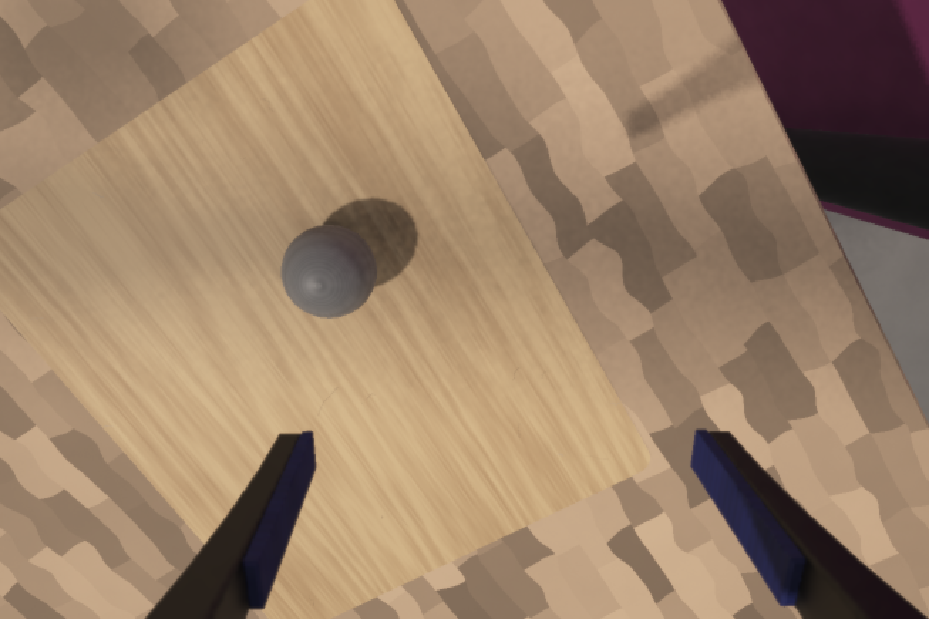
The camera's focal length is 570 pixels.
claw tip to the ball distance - 13cm.
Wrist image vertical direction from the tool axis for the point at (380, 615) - Down.
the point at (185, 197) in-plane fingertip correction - Left: 13cm, then up: 2cm.
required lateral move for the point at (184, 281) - Left.
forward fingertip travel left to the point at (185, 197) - 15cm.
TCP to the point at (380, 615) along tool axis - 15cm.
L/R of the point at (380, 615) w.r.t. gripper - Left.
